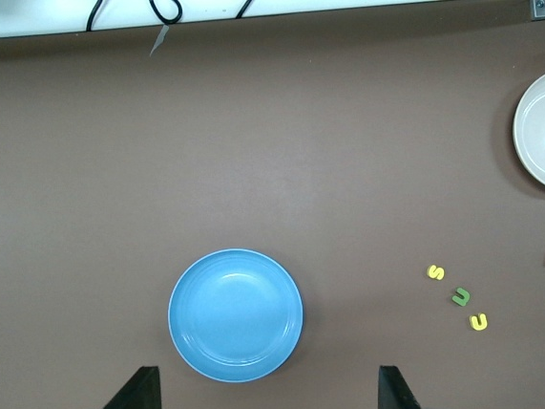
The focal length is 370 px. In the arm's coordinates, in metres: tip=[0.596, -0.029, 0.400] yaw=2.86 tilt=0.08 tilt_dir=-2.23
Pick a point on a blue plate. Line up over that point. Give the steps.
Blue plate: at (235, 311)
Where the gripper would land: (280, 271)
Offset right in the image ≈ -0.071 m
Offset up in the image ≈ -0.061 m
Image right, in the arm's axes = (cos(yaw), sin(yaw)) = (cos(2.86), sin(2.86)) = (-0.961, 0.278)
Image up, in the arm's axes = (-sin(yaw), cos(yaw)) = (-0.278, -0.961)
Move = offset right × image right + offset up × image up = -0.071 × (-0.961, 0.278) + (-0.061) × (-0.278, -0.961) = (0.085, 0.039) m
Goal = tip + move = (0.596, -0.029) + (0.085, 0.039) = (0.681, 0.010) m
Length of the move = √(0.085² + 0.039²) = 0.094 m
Lined up already (within 0.02 m)? 0.094 ≥ 0.02, so no
